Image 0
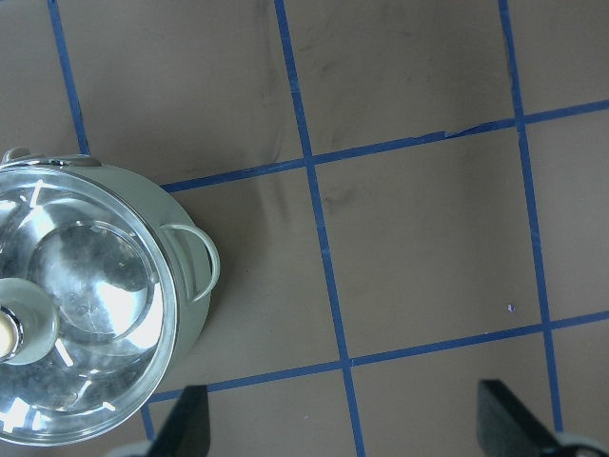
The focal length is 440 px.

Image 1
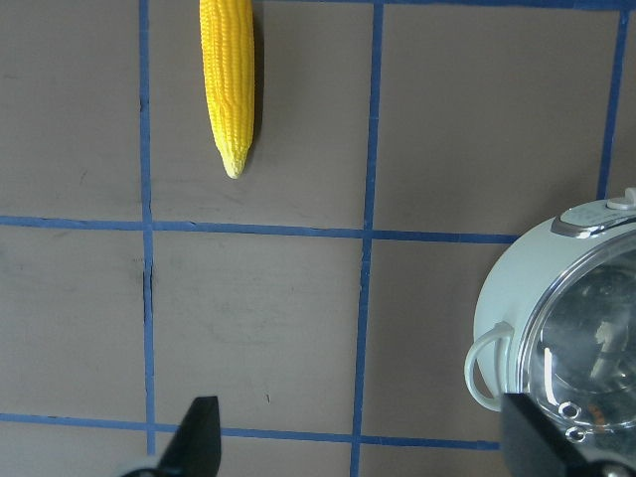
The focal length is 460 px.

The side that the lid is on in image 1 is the right.
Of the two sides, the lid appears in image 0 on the left.
